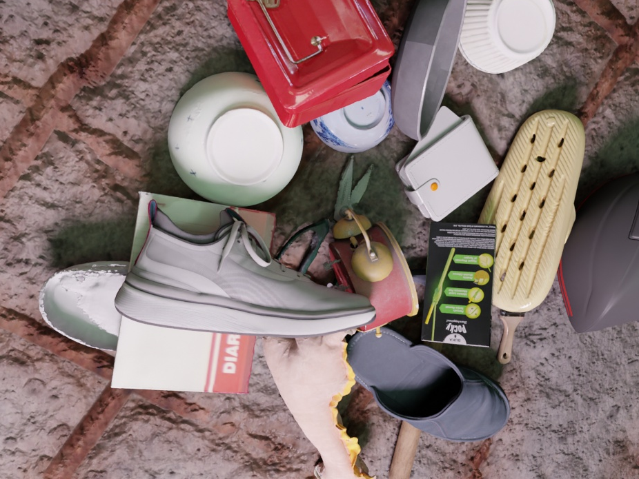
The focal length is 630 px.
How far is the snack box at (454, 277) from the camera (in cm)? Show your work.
Edge pixels: (461, 223), (455, 344)
Physical size across the view ≈ 15.0 cm
Size in pixels = √((461 − 455)² + (344 − 223)²) = 121 px
Depth = focal length × physical size / size in pixels = 630 × 15.0 / 121 = 78.1 cm
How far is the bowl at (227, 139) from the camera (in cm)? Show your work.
Edge pixels: (167, 139), (302, 139)
Physical size across the view ≈ 14.8 cm
Size in pixels = 302 − 167 = 135 px
Depth = focal length × physical size / size in pixels = 630 × 14.8 / 135 = 69.1 cm
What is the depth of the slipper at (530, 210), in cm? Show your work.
Edge pixels: (565, 111), (497, 308)
Physical size across the view ≈ 26.8 cm
Size in pixels = √((565 − 497)² + (308 − 111)²) = 208 px
Depth = focal length × physical size / size in pixels = 630 × 26.8 / 208 = 81.2 cm
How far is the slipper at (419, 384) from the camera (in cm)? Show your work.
Edge pixels: (347, 345), (505, 425)
Physical size across the view ≈ 22.5 cm
Size in pixels = √((505 − 347)² + (425 − 345)²) = 177 px
Depth = focal length × physical size / size in pixels = 630 × 22.5 / 177 = 80.1 cm
